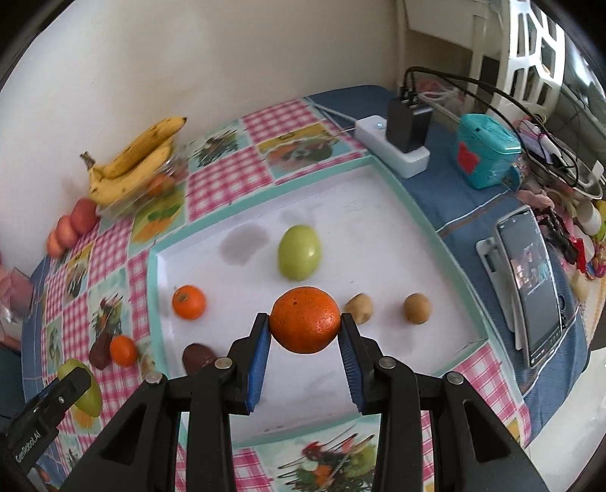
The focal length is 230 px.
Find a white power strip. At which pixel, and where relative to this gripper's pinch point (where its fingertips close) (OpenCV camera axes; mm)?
[393, 151], offset (113, -174, 124)

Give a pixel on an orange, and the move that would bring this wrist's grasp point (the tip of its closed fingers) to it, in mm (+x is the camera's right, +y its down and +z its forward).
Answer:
(305,320), offset (0, -10, -29)

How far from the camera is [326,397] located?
171mm

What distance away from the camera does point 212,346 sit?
20.3cm

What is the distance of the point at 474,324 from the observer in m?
0.159

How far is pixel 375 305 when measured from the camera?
0.198m

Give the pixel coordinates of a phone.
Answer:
(530,284)

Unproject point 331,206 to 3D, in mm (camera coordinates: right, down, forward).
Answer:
(32, -60, 251)

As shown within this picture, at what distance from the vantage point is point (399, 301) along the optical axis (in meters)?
0.196

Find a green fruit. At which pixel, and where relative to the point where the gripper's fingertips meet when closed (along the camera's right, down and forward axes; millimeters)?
(299, 252), offset (-3, -43, 64)

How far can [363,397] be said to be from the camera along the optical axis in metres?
0.064

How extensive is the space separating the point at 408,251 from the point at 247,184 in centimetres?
21.1

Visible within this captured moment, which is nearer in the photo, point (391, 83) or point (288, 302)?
point (288, 302)

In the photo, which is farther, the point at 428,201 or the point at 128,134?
the point at 128,134

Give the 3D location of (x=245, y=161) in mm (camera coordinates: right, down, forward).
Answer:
(-85, -149, 320)

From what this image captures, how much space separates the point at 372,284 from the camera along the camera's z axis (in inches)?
8.13

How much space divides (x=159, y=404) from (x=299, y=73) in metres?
0.521

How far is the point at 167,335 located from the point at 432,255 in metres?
0.284

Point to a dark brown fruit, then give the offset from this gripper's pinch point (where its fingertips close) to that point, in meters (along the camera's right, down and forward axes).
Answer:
(197,358), offset (-0.092, 0.049, 0.045)

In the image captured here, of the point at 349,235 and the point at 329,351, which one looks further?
the point at 349,235

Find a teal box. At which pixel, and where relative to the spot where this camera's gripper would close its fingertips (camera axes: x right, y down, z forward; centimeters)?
(487, 151), offset (22.0, -16.6, 5.9)

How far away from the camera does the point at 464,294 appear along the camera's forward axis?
16.7cm

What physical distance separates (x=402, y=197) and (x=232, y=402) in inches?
9.05
